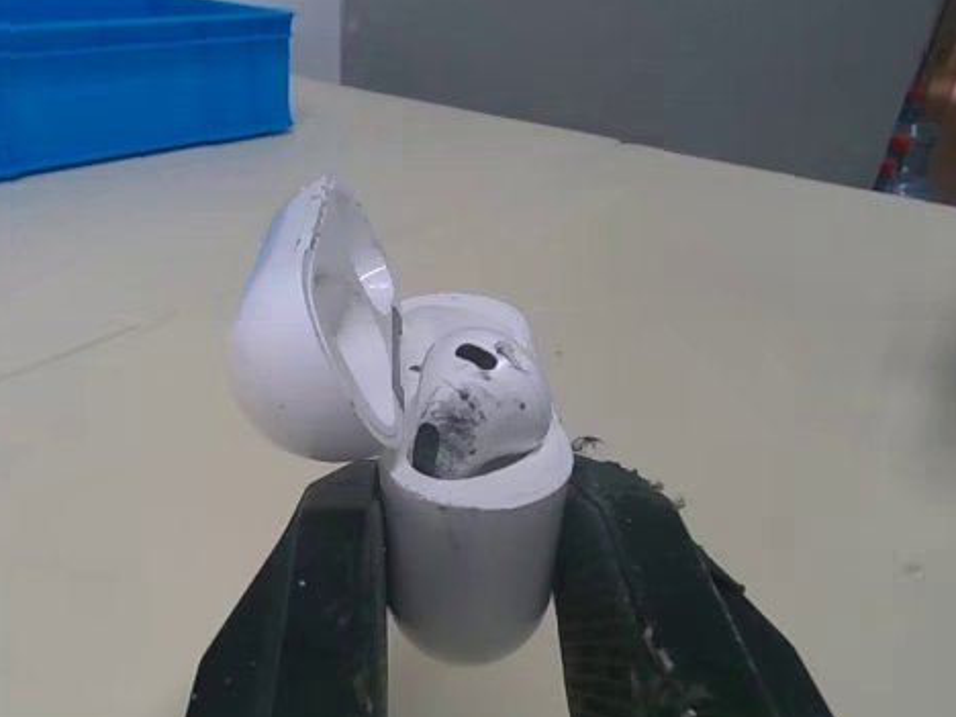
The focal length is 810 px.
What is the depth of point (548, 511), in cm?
7.6
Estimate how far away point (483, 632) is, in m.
0.083
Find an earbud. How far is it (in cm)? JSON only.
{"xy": [481, 407], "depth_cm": 7.6}
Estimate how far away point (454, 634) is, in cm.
8.3
